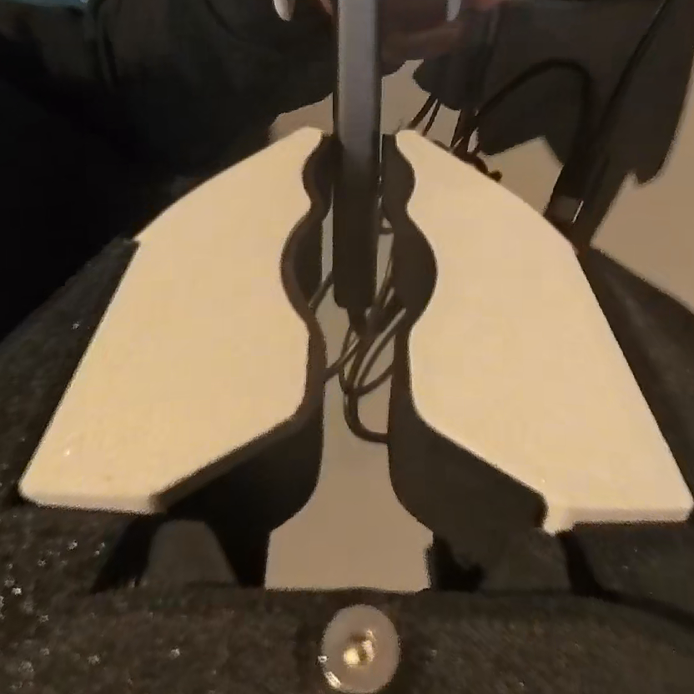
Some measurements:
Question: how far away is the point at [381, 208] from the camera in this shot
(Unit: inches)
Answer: About 5.1 inches

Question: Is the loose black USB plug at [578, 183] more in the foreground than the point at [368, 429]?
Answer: Yes

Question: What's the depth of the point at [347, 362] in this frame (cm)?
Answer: About 24.6 centimeters

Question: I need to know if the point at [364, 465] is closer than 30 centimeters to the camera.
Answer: Yes

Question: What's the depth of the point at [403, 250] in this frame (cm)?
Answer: About 9.9 centimeters

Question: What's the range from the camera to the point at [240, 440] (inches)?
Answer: About 2.8 inches

